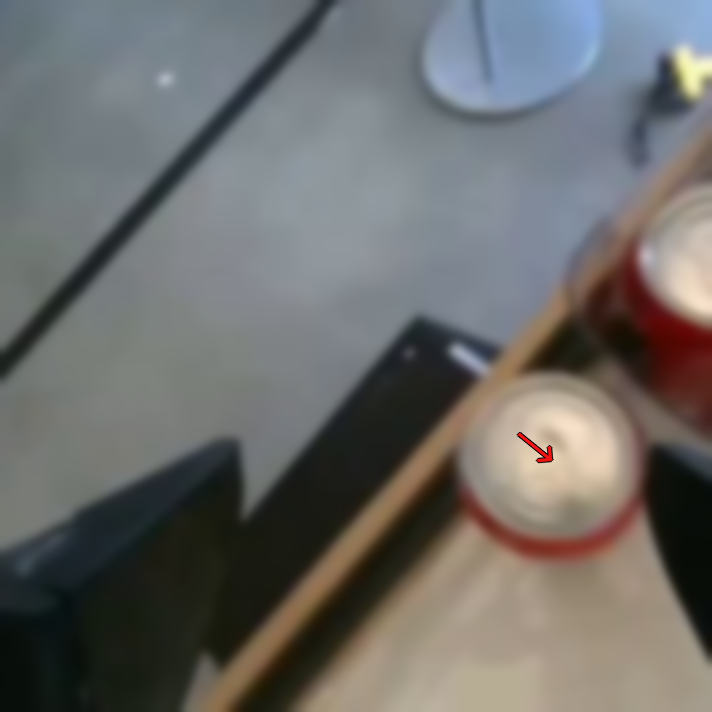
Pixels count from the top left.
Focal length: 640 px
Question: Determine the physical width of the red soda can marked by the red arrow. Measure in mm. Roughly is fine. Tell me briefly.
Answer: Looks like 59mm.

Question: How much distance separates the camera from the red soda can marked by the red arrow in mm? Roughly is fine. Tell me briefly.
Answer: About 206mm.

